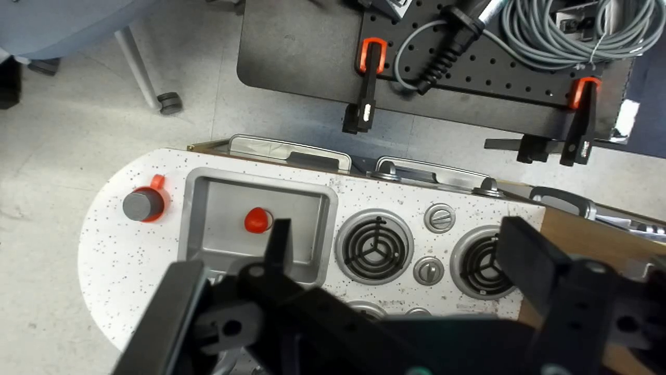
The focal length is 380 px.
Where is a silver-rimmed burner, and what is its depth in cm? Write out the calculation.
Position in the image: (375, 238)
Edges: (335, 246), (413, 246)
Apparent size = 413 - 335 = 78 px
Actual size ≈ 13.4 cm
Distance from the camera = focal length * actual size / apparent size = 380 * 13.4 / 78 = 65.3 cm
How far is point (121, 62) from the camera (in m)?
1.11
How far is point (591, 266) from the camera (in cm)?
10.9
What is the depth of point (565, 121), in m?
0.61
